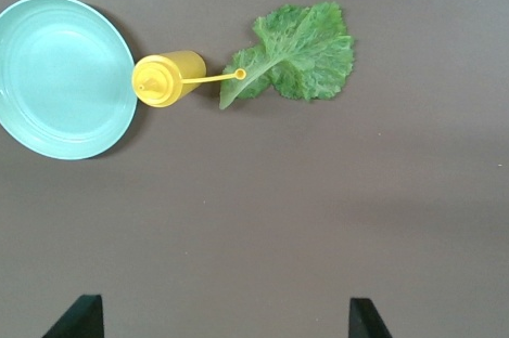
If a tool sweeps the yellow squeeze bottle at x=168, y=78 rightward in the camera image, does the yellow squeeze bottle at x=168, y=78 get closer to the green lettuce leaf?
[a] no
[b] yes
[b] yes

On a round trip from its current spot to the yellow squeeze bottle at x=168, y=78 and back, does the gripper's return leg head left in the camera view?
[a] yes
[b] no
[b] no

